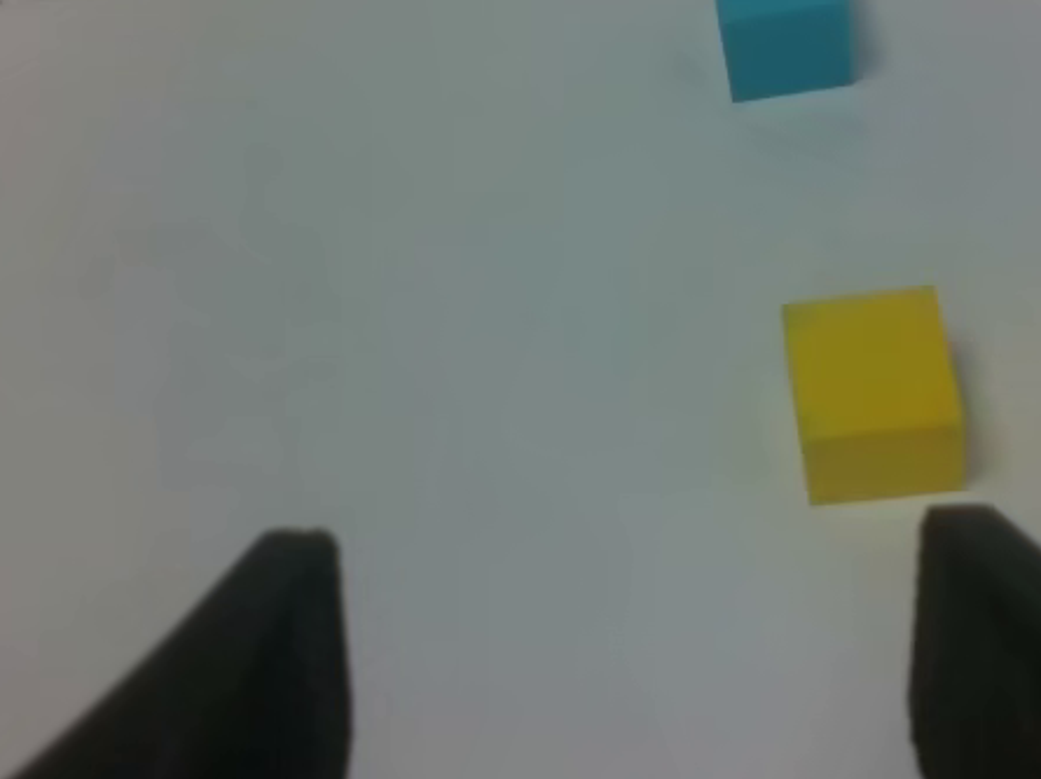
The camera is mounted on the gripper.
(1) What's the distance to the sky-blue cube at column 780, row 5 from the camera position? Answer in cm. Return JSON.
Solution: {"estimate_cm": 43.1}
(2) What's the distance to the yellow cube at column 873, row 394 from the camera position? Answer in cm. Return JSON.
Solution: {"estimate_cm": 35.5}
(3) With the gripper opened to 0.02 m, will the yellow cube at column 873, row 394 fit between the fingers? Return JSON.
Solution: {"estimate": false}
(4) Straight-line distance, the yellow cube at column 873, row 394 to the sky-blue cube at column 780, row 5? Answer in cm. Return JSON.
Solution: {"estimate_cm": 13.4}
